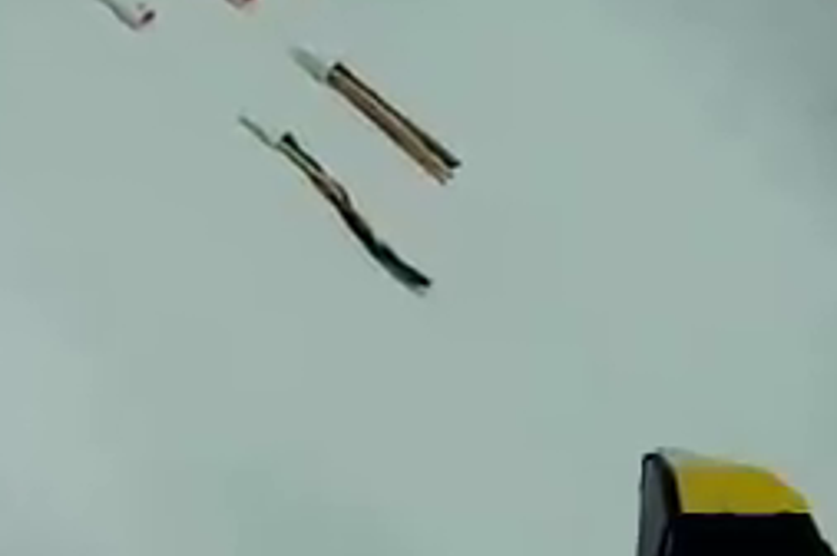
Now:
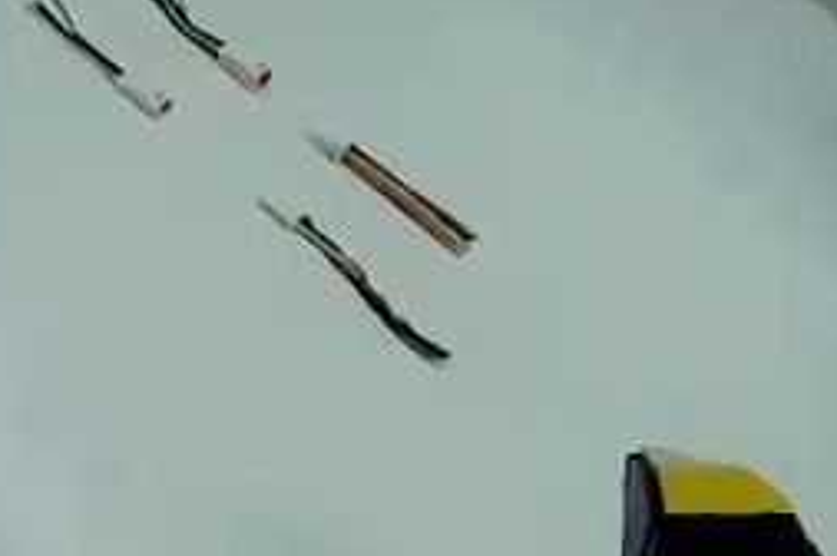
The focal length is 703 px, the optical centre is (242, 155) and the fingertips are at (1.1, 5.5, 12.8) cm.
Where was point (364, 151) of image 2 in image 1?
[350, 70]
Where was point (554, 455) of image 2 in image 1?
[539, 398]
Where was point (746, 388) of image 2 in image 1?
[732, 348]
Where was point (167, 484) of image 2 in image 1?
[144, 414]
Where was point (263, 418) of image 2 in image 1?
[241, 344]
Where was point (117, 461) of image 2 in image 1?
[94, 390]
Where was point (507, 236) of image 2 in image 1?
[495, 170]
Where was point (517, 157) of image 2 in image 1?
[507, 89]
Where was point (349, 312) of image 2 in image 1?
[331, 237]
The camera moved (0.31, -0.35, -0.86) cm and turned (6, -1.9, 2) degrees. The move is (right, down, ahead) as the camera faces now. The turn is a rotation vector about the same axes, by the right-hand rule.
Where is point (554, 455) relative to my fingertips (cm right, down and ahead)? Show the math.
In image 1: (539, 398)
Lens distortion: too large to triangulate
Depth ~ 21.5 cm
Right of the camera ~ 11.0 cm
Down from the camera ~ 10.6 cm
Offset = (right, down, depth) - fingertips = (11.0, 10.6, 21.5) - (1.1, 5.5, 12.8) = (9.9, 5.1, 8.7) cm
Would the fingertips close on that exact spot? no
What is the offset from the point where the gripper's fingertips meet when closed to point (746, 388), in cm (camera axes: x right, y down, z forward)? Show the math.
In image 1: (732, 348)
Lens distortion: too large to triangulate
Depth ~ 24.8 cm
Right of the camera ~ 23.1 cm
Down from the camera ~ 10.7 cm
Offset = (right, down, depth) - fingertips = (23.1, 10.7, 24.8) - (1.1, 5.5, 12.8) = (22.0, 5.2, 12.0) cm
Would the fingertips close on that exact spot? no
